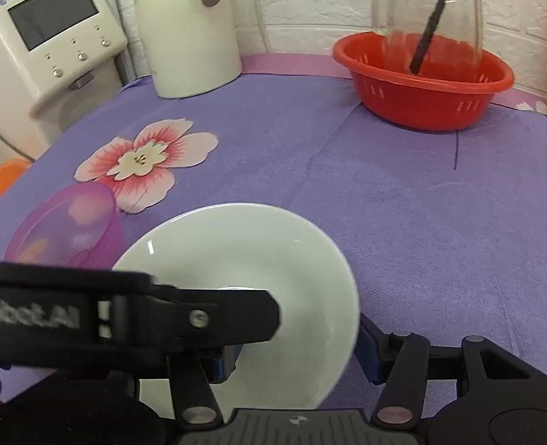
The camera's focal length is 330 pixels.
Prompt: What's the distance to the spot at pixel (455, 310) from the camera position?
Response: Around 15.4 cm.

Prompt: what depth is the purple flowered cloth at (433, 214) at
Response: It's 20.4 cm away.

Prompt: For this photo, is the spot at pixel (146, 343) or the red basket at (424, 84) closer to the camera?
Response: The spot at pixel (146, 343) is closer to the camera.

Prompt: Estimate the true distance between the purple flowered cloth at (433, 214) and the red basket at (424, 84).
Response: The distance is about 10.2 cm.

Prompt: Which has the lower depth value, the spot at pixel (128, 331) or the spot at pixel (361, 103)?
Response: The spot at pixel (128, 331) is nearer the lens.

